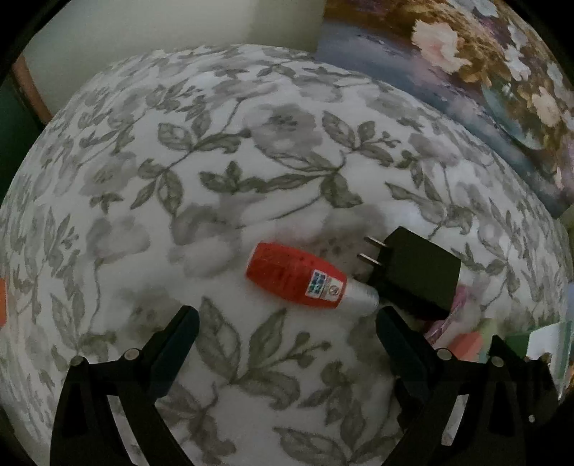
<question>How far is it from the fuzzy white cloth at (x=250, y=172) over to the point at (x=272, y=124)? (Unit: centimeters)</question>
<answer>5.5</answer>
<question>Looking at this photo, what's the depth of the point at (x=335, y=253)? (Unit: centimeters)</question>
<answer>13.3</answer>
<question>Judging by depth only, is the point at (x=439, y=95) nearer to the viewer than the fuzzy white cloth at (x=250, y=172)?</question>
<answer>No.</answer>
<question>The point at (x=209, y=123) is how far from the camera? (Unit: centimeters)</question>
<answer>16.4</answer>
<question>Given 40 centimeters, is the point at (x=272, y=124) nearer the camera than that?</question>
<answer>Yes.</answer>
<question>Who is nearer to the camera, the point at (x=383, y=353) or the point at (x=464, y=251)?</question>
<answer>point at (x=383, y=353)</answer>
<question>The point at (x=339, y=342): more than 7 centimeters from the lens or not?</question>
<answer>Yes.</answer>
